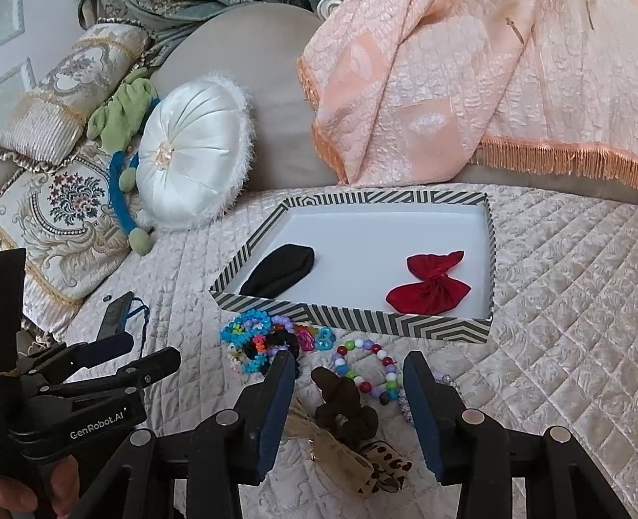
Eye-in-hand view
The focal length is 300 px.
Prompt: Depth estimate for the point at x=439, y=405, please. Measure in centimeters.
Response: 7.7 cm.

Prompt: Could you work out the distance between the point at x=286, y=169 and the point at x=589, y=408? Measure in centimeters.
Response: I get 70.2 cm.

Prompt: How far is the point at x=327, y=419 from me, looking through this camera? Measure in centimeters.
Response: Estimated at 20.1 cm.

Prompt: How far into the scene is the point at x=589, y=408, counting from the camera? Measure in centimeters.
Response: I'd estimate 14.6 cm.

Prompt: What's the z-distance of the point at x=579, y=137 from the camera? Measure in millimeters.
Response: 303 mm.

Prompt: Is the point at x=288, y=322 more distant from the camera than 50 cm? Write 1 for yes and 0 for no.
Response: 0

